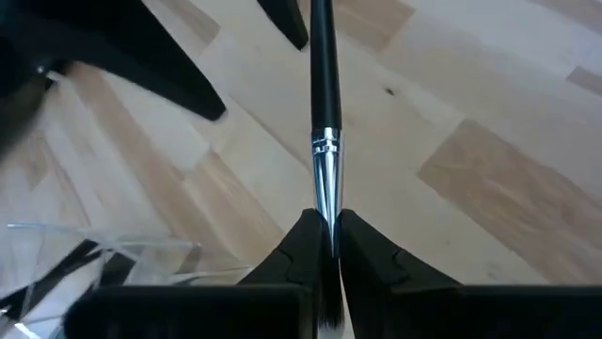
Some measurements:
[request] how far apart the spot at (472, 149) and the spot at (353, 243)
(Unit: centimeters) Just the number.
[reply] 13.2
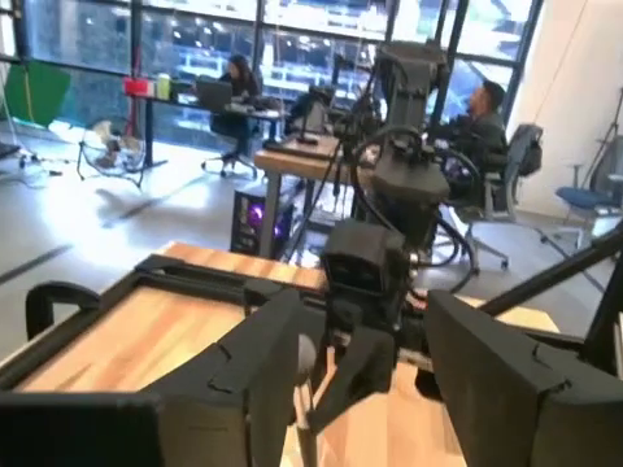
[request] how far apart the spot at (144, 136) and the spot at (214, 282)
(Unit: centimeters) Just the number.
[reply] 408.8
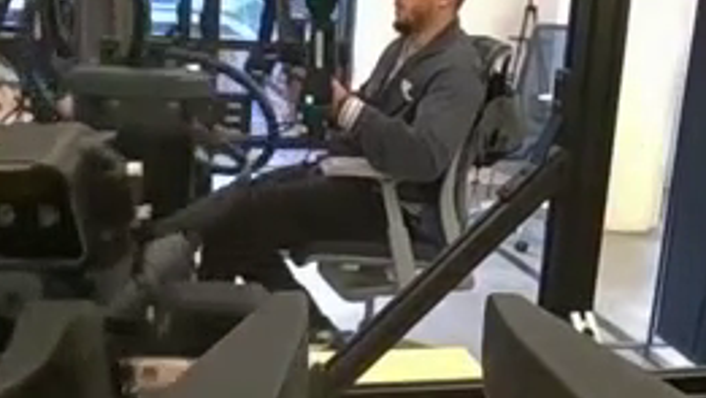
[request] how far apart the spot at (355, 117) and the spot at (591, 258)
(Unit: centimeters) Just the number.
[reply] 151.8
